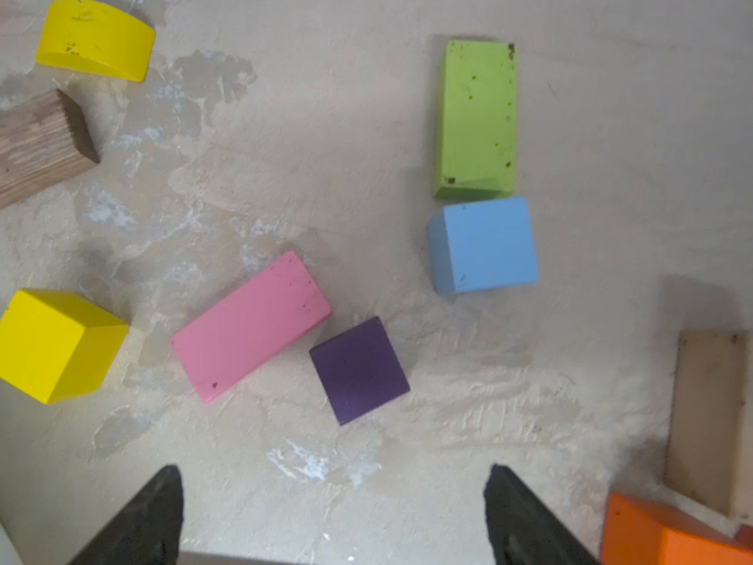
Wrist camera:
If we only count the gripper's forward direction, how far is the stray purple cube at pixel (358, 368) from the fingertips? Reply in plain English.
The remaining forward travel before the fingers are even with the stray purple cube at pixel (358, 368) is 6.2 centimeters.
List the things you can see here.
Several painted and plain blocks in yellow, pink, purple, green, blue, orange and brown lie on a worn grey surface, with two dark gripper tips at the bottom edge.
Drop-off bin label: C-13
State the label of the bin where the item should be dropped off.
The item should go to the bin labelled C-13.
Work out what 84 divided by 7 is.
It's 12.
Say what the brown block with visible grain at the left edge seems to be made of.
Wood, by its grain.
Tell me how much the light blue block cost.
Can't tell from the photo.
